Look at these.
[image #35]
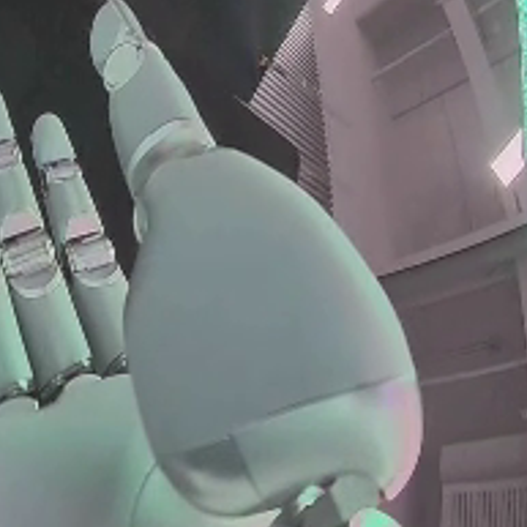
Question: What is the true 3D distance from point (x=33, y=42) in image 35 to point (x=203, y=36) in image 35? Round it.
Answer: 0.52 m.

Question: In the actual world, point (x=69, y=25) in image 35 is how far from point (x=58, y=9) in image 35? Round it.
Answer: 0.04 m.

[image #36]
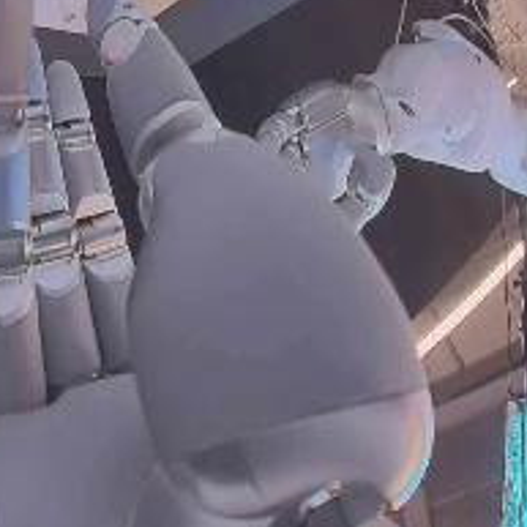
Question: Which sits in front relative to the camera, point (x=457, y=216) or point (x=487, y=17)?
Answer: Point (x=487, y=17).

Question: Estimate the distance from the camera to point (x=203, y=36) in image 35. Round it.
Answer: 0.99 m.

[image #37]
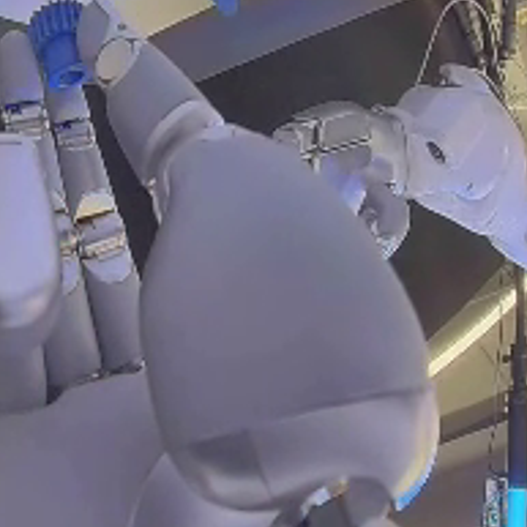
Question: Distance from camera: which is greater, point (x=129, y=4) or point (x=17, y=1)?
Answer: Point (x=129, y=4).

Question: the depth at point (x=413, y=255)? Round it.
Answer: 1.32 m.

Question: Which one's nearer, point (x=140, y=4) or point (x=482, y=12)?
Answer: Point (x=140, y=4).

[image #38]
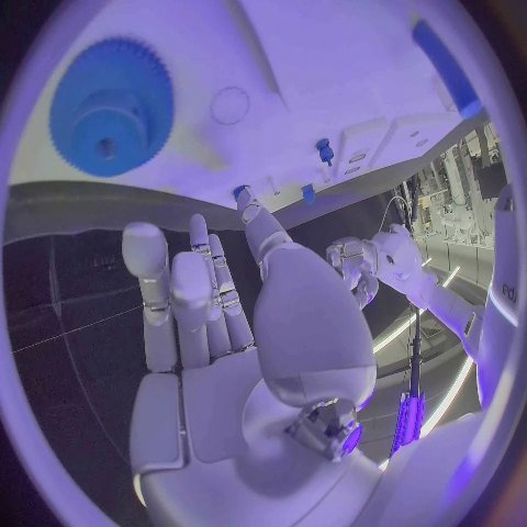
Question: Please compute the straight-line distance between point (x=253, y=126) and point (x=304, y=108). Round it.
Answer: 0.04 m.

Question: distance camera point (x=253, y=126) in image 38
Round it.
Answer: 0.09 m.

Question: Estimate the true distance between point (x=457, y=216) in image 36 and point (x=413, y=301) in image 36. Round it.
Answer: 0.31 m.

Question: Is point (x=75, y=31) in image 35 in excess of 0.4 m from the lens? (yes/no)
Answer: Yes.

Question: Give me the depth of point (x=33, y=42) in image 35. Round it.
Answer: 0.62 m.

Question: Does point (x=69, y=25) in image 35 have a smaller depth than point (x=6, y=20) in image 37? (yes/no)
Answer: No.

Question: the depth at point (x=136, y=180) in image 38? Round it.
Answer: 0.08 m.

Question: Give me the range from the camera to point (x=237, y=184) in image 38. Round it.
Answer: 0.16 m.

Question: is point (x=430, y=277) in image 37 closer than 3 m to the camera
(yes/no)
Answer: Yes.

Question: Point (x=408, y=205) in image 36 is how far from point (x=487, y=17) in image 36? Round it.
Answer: 0.69 m.

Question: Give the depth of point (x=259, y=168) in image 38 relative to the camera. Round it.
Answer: 0.14 m.

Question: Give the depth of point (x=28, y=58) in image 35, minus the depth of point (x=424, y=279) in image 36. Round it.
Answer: -0.80 m.

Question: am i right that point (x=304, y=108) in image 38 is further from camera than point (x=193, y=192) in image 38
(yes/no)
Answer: No.

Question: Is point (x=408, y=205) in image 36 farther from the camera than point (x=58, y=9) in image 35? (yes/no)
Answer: Yes.

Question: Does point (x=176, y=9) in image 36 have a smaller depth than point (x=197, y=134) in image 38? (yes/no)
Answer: No.

